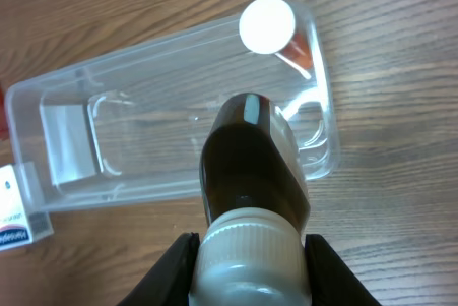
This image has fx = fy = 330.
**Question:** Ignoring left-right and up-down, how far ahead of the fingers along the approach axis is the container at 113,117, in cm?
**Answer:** 31.2 cm or so.

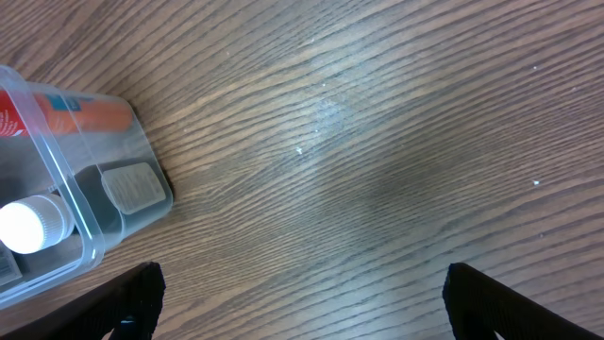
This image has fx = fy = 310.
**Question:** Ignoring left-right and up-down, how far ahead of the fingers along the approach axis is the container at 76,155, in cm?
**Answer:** 10.6 cm or so.

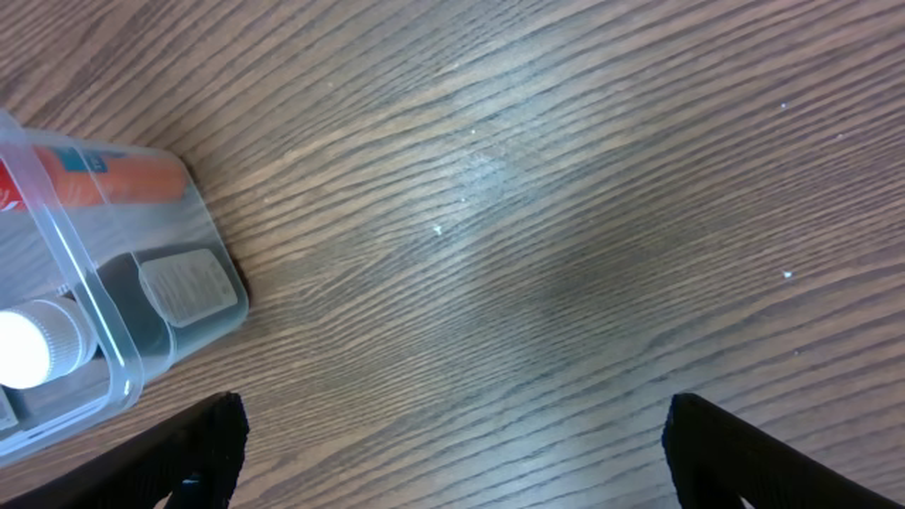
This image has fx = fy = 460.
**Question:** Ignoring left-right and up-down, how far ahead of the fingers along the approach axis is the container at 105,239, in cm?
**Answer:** 10.4 cm or so.

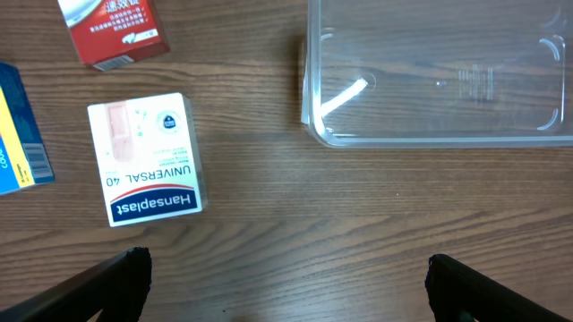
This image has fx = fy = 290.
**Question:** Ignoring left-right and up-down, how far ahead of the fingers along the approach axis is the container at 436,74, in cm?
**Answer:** 25.0 cm or so.

